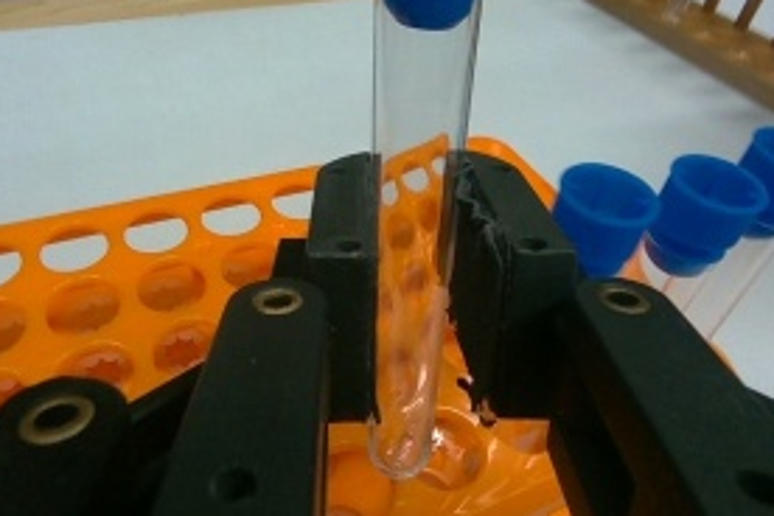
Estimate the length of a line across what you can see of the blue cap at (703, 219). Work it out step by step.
Real span ≈ 1.5 cm
Opposite edges: (664, 189), (733, 242)
Span in the image = √((733 - 664)² + (242 - 189)²) = 87 px
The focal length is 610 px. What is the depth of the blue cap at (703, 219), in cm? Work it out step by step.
Distance = focal length · real span / span in the image = 610 · 1.5 / 87 = 10.5 cm
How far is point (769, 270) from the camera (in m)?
0.266
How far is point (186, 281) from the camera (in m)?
0.170
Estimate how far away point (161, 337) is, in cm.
15.1
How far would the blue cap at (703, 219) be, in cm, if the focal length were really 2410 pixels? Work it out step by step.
Distance = focal length · real span / span in the image = 2410 · 1.5 / 87 = 41.6 cm
